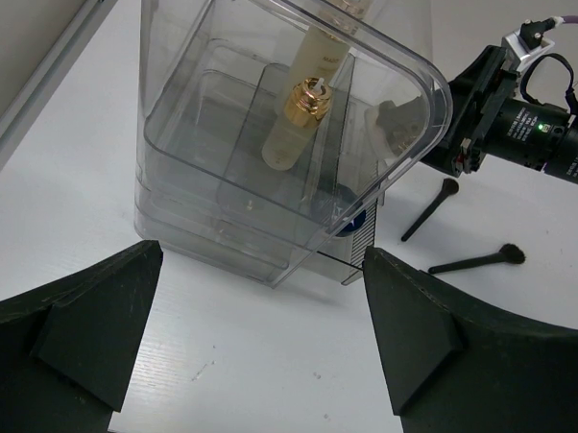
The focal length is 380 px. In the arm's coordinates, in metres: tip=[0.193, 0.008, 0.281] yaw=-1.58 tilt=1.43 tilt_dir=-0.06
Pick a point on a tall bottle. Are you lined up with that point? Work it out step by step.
Tall bottle: pixel (320, 55)
Spot straight below the gripper: (177, 360)
Error right in the picture ≈ 0.070 m
Error up in the picture ≈ 0.235 m
Picture right, in the arm's axes = (cos(yaw), sin(yaw)) = (cos(-1.58), sin(-1.58)) = (-0.009, -1.000)
Picture up, in the arm's axes = (-sin(yaw), cos(yaw)) = (1.000, -0.009)
Move = error right * picture right + error up * picture up = 0.070 * (-0.009, -1.000) + 0.235 * (1.000, -0.009) = (0.234, -0.072) m
Target = tip + move = (0.193, 0.008) + (0.234, -0.072) = (0.427, -0.064) m
Distance to move = sqrt(0.234^2 + (-0.072)^2) = 0.245 m
Lined up (within 0.02 m)? 0.245 >= 0.02, so no
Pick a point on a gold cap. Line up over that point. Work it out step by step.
Gold cap: pixel (307, 105)
Spot straight below the gripper: (177, 360)
Error right in the picture ≈ 0.066 m
Error up in the picture ≈ 0.194 m
Picture right, in the arm's axes = (cos(yaw), sin(yaw)) = (cos(-1.58), sin(-1.58)) = (-0.009, -1.000)
Picture up, in the arm's axes = (-sin(yaw), cos(yaw)) = (1.000, -0.009)
Move = error right * picture right + error up * picture up = 0.066 * (-0.009, -1.000) + 0.194 * (1.000, -0.009) = (0.193, -0.068) m
Target = tip + move = (0.193, 0.008) + (0.193, -0.068) = (0.386, -0.060) m
Distance to move = sqrt(0.193^2 + (-0.068)^2) = 0.205 m
Already lined up (within 0.02 m)? 0.205 >= 0.02, so no
